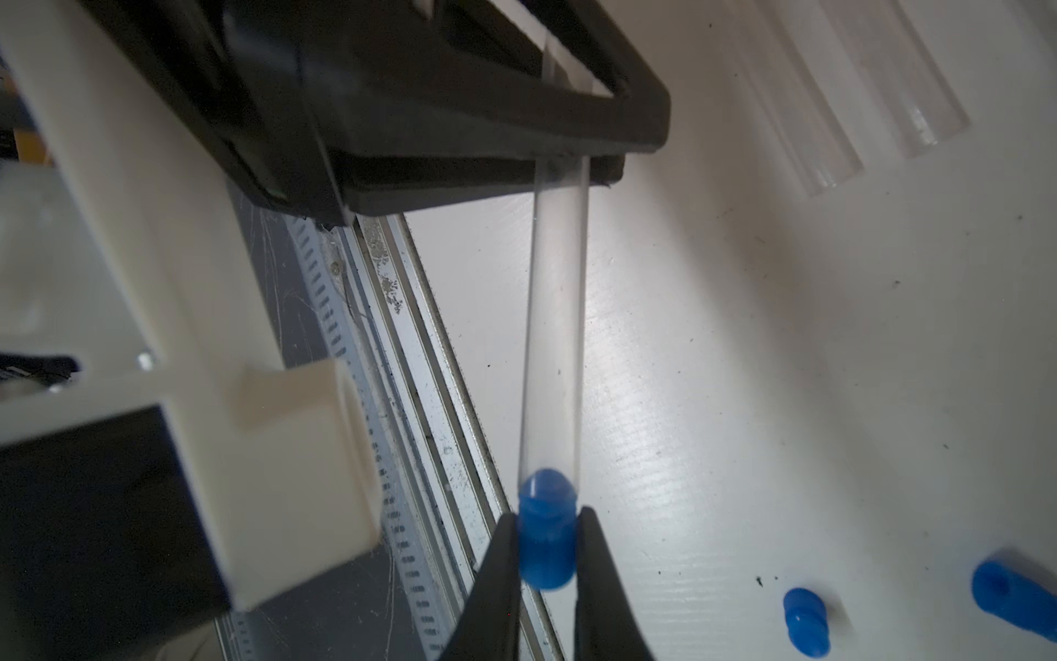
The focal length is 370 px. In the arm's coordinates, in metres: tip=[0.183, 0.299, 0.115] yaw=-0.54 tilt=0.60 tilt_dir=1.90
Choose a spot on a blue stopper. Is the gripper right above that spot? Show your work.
Blue stopper: at (548, 568)
Where the gripper would land: (637, 411)
Gap right in the image ≈ 0.008 m (measured in the arm's xy plane; from this camera angle, the point appears left of the landing spot)
Gap up in the image ≈ 0.001 m
Image right, in the arm's axes = (cos(yaw), sin(yaw)) = (cos(-0.54), sin(-0.54)) = (0.858, -0.514)
Image up, in the arm's axes = (-sin(yaw), cos(yaw)) = (0.514, 0.858)
Move = gap right * image right + gap up * image up = 0.008 * (0.858, -0.514) + 0.001 * (0.514, 0.858) = (0.007, -0.003) m
Target = tip + move = (0.183, 0.299) + (0.007, -0.003) = (0.190, 0.296) m
Distance to move = sqrt(0.007^2 + (-0.003)^2) = 0.008 m
Lined up (within 0.02 m)? 0.008 < 0.02, so yes
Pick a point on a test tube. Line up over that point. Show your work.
Test tube: at (900, 74)
Where the gripper would land: (637, 411)
Gap right in the image ≈ 0.091 m
Gap up in the image ≈ 0.132 m
Image right, in the arm's axes = (cos(yaw), sin(yaw)) = (cos(-0.54), sin(-0.54)) = (0.858, -0.514)
Image up, in the arm's axes = (-sin(yaw), cos(yaw)) = (0.514, 0.858)
Move = gap right * image right + gap up * image up = 0.091 * (0.858, -0.514) + 0.132 * (0.514, 0.858) = (0.146, 0.066) m
Target = tip + move = (0.183, 0.299) + (0.146, 0.066) = (0.329, 0.365) m
Distance to move = sqrt(0.146^2 + 0.066^2) = 0.160 m
Lined up before the move (within 0.02 m)? 0.160 >= 0.02, so no
